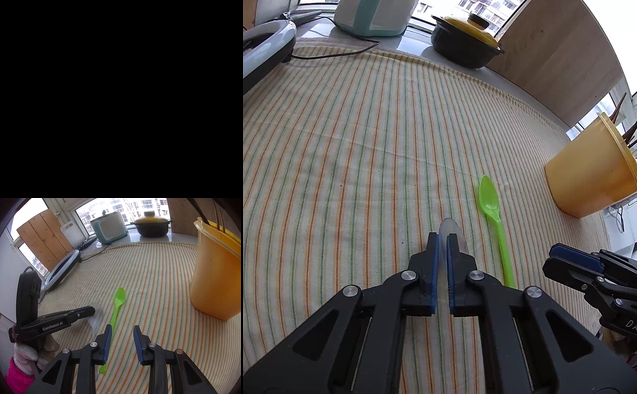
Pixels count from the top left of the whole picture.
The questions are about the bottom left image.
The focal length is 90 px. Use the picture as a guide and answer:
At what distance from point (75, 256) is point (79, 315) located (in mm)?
287

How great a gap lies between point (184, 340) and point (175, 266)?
17.6 centimetres

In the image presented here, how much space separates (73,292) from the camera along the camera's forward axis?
0.26m

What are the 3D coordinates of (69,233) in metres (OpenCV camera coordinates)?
(-0.359, -0.485, 0.436)

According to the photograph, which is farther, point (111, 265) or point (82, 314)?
point (111, 265)

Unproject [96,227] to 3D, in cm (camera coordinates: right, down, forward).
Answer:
(-10.7, -32.9, 29.2)

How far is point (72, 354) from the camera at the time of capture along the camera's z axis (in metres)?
0.06

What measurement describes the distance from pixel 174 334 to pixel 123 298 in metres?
0.12

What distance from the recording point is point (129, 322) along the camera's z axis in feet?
0.54

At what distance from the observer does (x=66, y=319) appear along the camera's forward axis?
0.12m

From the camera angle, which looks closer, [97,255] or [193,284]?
[193,284]

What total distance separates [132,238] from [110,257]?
0.18 meters

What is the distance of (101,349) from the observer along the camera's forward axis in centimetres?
7.2

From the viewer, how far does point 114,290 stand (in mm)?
211

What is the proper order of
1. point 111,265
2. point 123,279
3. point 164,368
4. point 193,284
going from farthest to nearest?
point 111,265, point 123,279, point 193,284, point 164,368

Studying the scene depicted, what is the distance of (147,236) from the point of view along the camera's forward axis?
32.6cm

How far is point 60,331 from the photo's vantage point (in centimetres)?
20.2

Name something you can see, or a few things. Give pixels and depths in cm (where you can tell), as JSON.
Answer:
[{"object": "clear plastic spoon", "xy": [96, 317]}, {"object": "ring light", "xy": [63, 269]}, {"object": "yellow utensil cup", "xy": [217, 276]}, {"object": "green plastic spoon", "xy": [117, 306], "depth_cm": 18.4}, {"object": "teal appliance", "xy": [110, 228], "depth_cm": 32.3}]
